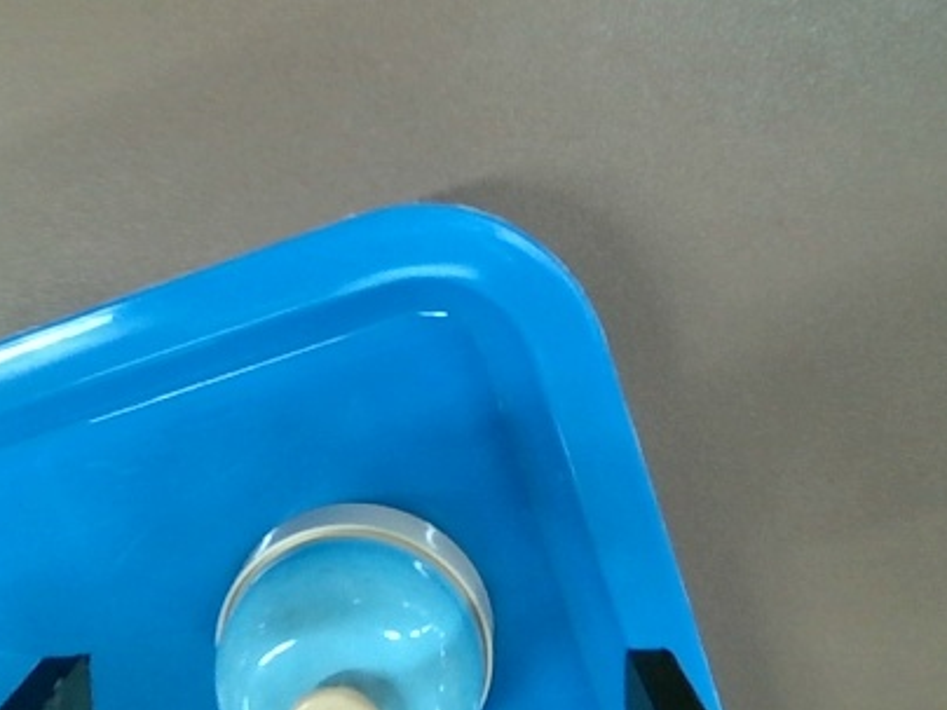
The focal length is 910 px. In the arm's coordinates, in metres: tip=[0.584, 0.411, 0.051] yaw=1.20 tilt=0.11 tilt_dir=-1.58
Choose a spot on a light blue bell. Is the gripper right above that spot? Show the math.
Light blue bell: at (357, 654)
Where the gripper would land: (372, 620)
Offset right in the picture ≈ -0.003 m
Offset up in the picture ≈ -0.006 m
Picture right, in the arm's axes = (cos(yaw), sin(yaw)) = (cos(1.20), sin(1.20)) = (0.362, 0.932)
Picture up, in the arm's axes = (-sin(yaw), cos(yaw)) = (-0.932, 0.362)
Move = offset right · picture right + offset up · picture up = -0.003 · (0.362, 0.932) + (-0.006) · (-0.932, 0.362) = (0.005, -0.005) m
Goal = tip + move = (0.584, 0.411) + (0.005, -0.005) = (0.589, 0.406) m
Length of the move = √(0.005² + (-0.005)²) = 0.007 m
Lined up (within 0.02 m)? 0.007 < 0.02, so yes
